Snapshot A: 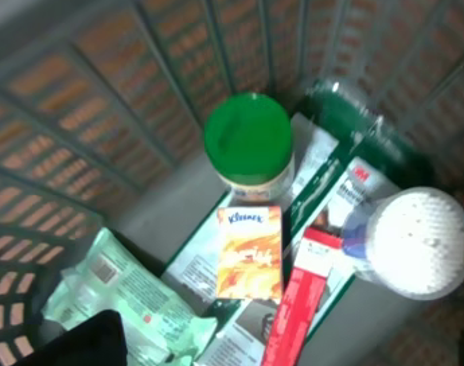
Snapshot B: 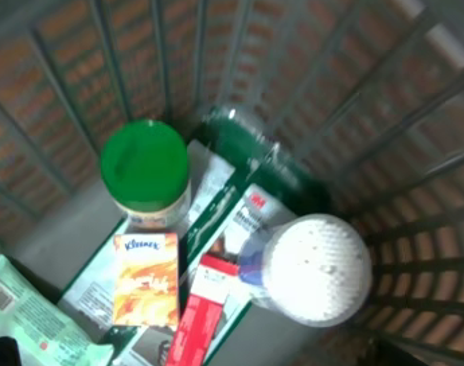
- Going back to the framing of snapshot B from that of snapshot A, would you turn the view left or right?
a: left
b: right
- b
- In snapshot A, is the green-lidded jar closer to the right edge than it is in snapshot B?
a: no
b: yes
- b
